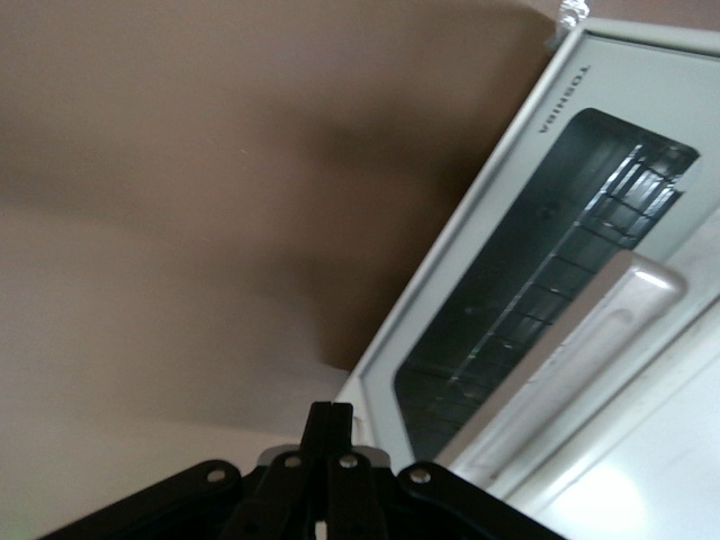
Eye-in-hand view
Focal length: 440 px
What's farther from the viewpoint: the surface at [550, 520] or the surface at [199, 442]? Answer: I'd go with the surface at [199, 442].
How far is the surface at [479, 162] to the surface at [366, 129]? [cm] Answer: They're about 9.2 cm apart.
Farther one, the surface at [548, 149] or the surface at [366, 129]? Answer: Looks like the surface at [366, 129].
What's the camera depth reading for the surface at [479, 162]? [cm] Answer: I'd estimate 32.6 cm.
Work out which of the surface at [600, 232] and the surface at [199, 279] is closer to the camera. Answer: It looks like the surface at [600, 232] is nearer.
